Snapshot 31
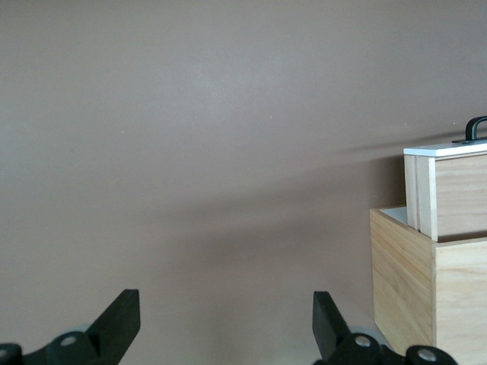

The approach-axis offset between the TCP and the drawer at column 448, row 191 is 0.292 metres.
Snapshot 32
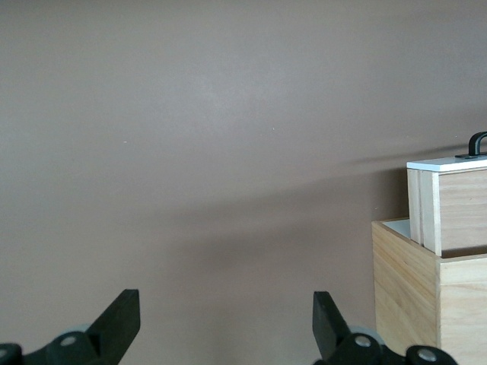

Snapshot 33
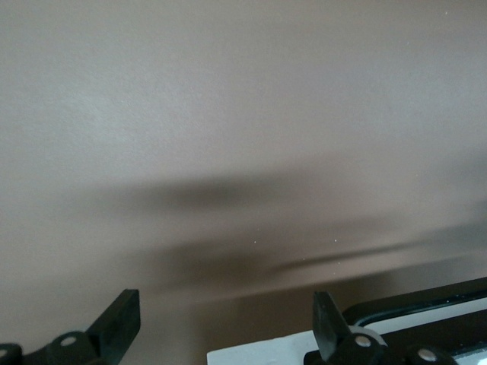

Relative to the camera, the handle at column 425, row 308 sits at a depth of 0.197 metres.
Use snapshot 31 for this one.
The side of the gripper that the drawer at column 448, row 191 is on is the right.
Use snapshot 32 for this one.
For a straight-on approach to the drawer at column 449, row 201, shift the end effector 0.323 metres to the right and 0.013 metres up.
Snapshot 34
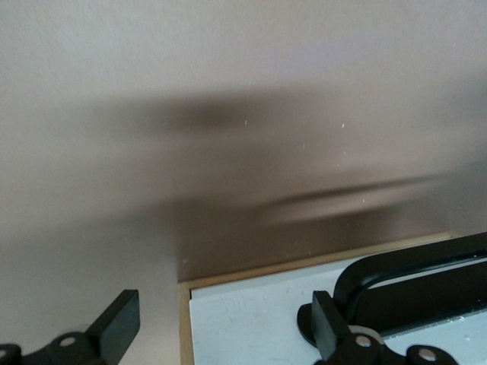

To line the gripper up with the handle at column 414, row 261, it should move 0.121 metres to the right and 0.010 metres up.
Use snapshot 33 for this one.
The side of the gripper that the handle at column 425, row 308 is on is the right.
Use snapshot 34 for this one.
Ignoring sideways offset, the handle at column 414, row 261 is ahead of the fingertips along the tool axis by 0.028 metres.
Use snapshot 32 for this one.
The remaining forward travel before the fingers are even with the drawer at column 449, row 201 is 0.289 metres.
